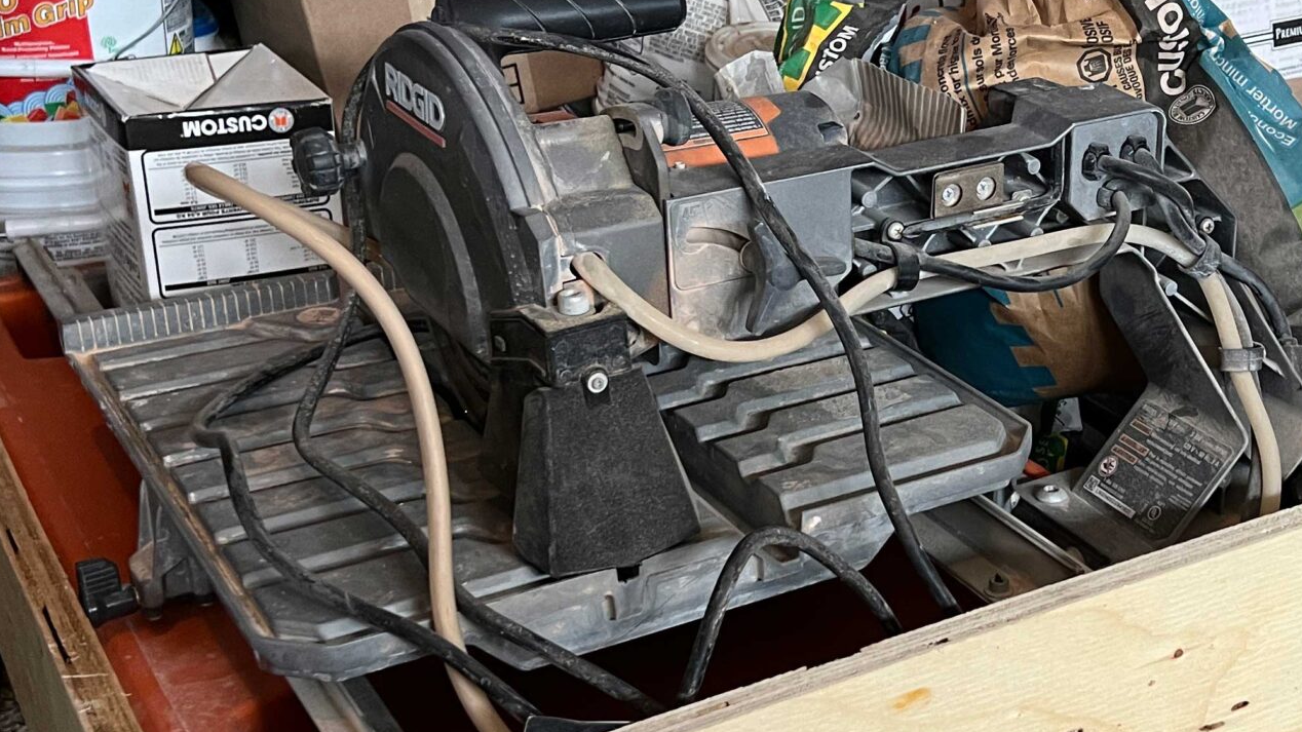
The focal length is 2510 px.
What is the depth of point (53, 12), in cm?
175.3
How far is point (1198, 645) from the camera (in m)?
1.33
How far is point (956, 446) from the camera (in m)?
1.37
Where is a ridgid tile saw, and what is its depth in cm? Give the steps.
Pixel: (674, 357)
Edges: (106, 410), (1272, 305)
Span in pixels = √((1272 − 106)² + (410 − 305)²) = 1171 px
Actual span ≈ 61.3 cm
Depth = focal length × actual span ÷ span in pixels = 2510 × 61.3 ÷ 1171 = 131.4 cm
